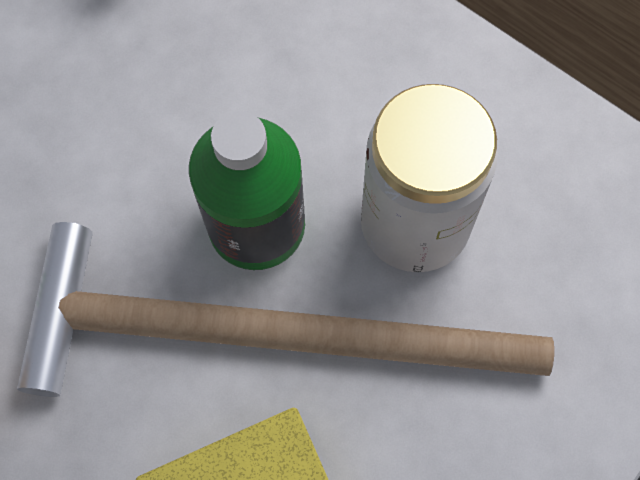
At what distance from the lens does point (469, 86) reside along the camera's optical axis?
68.0 cm

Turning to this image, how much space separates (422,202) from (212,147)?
0.123 m

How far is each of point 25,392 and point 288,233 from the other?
0.195 m

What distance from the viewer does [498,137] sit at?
2.183ft

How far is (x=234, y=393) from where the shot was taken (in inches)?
23.81

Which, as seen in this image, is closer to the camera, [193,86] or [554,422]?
[554,422]

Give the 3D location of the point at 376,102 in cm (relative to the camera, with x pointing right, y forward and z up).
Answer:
(4.0, 67.6, 9.8)

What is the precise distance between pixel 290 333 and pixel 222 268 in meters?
0.074

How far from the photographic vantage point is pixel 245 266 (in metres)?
0.628

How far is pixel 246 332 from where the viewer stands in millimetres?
594

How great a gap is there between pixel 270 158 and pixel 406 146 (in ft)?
0.254

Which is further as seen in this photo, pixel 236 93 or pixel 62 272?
pixel 236 93

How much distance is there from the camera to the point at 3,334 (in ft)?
2.034

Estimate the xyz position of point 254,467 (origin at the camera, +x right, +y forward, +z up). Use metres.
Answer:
(-0.039, 0.562, -0.135)

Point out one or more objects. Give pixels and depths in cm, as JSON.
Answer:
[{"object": "hammer", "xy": [241, 327], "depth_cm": 59.4}]

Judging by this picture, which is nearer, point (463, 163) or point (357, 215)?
point (463, 163)

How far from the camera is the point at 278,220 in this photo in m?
0.564

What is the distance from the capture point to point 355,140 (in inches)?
26.22
